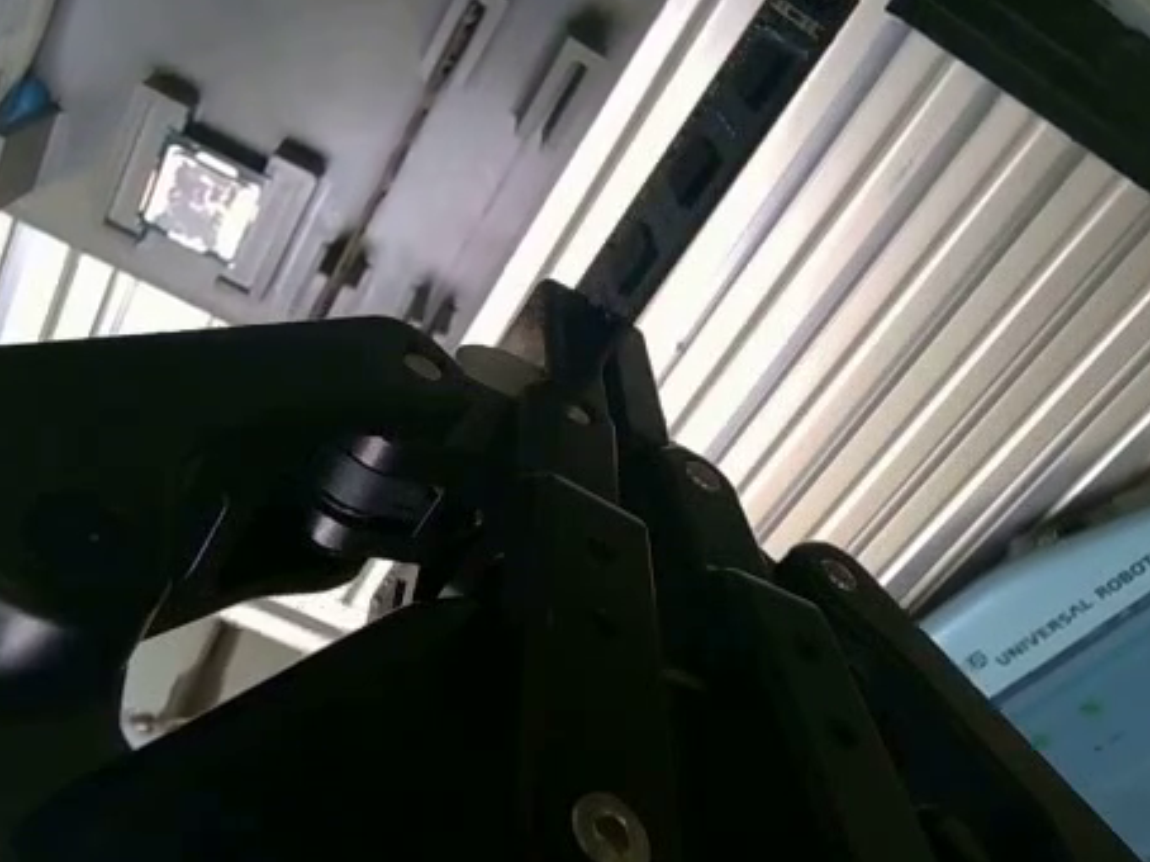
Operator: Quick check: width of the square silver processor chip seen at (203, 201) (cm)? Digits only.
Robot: 3.7
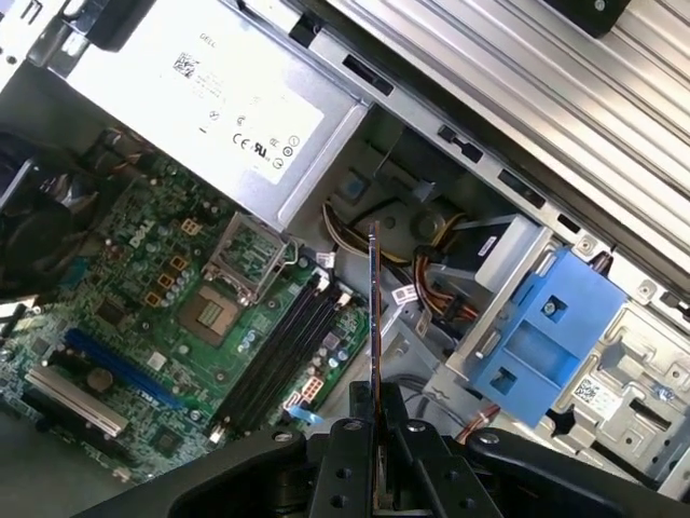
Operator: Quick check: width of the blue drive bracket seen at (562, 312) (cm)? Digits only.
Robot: 4.4
